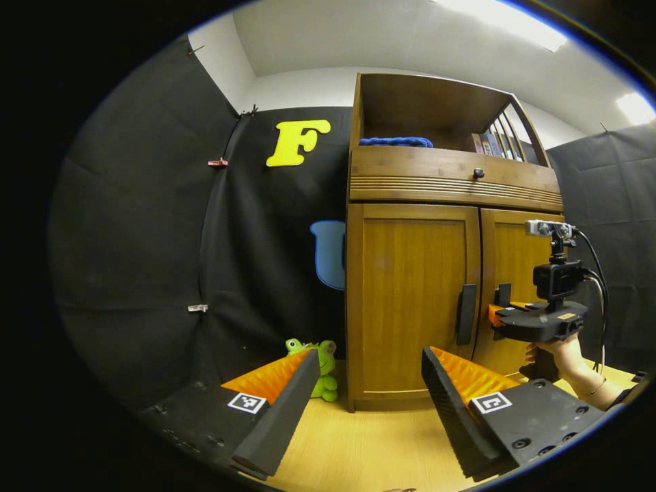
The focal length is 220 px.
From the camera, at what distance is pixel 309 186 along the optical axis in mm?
911

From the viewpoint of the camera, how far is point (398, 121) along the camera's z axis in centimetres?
80.9

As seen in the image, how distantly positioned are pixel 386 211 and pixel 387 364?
1.266 feet

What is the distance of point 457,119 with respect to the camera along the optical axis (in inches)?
27.04

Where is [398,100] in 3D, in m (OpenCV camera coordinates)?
(0.245, -0.666, 0.661)

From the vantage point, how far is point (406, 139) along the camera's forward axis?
0.483 metres

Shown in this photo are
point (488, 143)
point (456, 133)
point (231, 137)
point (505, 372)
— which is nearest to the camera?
point (505, 372)

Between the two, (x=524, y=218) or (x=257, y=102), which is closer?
(x=524, y=218)

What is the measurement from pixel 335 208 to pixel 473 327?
27.78 inches

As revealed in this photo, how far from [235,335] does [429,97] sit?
1.401 meters

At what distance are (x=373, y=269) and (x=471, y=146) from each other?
75.5 centimetres

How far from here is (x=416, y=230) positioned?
41.6cm

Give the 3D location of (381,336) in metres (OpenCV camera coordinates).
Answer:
(0.107, 0.219, 0.417)

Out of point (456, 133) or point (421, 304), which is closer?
point (421, 304)

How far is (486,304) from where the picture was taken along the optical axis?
1.199ft

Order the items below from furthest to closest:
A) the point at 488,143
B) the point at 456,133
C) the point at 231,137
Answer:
the point at 231,137
the point at 456,133
the point at 488,143

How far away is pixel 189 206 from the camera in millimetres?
793

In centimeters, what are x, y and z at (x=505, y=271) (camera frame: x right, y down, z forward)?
(38.5, 6.5, 36.2)

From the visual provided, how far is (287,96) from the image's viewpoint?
1028mm

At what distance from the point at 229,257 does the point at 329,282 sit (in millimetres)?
459

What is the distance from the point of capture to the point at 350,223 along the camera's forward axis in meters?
0.437

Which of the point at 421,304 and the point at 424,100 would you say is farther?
the point at 424,100

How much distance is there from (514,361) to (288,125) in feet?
4.550
